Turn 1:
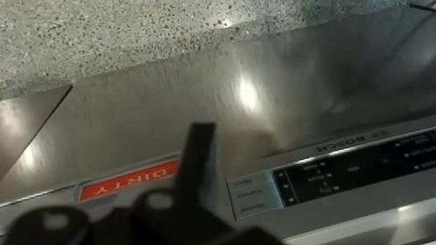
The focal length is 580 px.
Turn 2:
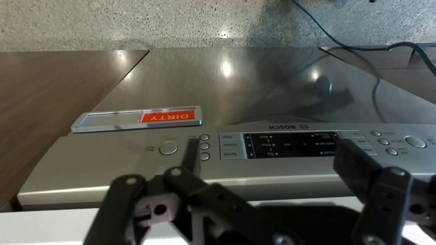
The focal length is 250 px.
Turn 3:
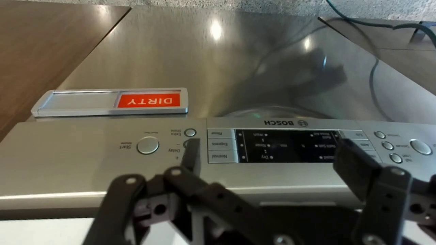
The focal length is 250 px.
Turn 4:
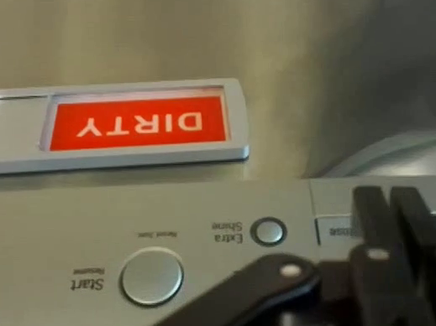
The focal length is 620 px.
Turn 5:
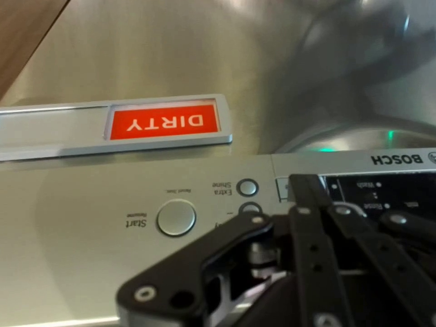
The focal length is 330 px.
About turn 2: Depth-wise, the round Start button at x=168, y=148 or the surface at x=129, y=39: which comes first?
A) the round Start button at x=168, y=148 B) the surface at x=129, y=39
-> A
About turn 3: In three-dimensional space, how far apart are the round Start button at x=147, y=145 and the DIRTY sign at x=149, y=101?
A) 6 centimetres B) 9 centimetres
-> B
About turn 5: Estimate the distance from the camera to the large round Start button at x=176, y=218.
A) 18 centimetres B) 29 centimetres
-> A
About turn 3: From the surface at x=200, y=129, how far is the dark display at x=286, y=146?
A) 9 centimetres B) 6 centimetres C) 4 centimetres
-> A
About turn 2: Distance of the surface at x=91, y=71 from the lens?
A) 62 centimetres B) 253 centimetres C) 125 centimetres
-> A
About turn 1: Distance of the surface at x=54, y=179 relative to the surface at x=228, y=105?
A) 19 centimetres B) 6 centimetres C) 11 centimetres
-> A
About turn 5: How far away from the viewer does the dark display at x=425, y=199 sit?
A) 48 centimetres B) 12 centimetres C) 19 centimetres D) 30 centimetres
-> C
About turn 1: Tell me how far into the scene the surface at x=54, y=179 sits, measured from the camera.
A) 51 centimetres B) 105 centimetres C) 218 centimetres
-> A
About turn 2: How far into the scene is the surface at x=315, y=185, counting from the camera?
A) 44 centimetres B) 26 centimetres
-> B
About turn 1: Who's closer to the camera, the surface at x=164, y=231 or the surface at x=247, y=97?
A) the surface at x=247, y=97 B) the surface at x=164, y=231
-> B
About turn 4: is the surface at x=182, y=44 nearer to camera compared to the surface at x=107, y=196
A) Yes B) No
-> B
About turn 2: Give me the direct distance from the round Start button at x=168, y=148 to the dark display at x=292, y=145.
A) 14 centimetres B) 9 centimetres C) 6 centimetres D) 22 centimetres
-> A
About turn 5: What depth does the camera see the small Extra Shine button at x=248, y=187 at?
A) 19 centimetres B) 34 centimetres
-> A
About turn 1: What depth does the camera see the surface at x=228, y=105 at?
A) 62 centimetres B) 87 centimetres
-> A
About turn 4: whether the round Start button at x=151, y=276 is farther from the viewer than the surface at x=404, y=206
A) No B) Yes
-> B
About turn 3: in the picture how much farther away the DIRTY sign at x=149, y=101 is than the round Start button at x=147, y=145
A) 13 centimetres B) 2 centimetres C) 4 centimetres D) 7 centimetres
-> D
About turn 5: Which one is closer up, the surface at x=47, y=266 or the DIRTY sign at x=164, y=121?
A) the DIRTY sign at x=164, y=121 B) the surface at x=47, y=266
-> B
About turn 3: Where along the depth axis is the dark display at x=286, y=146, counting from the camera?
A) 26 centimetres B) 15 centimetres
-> A
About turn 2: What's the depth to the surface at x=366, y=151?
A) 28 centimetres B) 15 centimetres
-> A
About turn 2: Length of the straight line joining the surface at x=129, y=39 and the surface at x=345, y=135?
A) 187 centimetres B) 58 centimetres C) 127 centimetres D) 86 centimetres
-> D
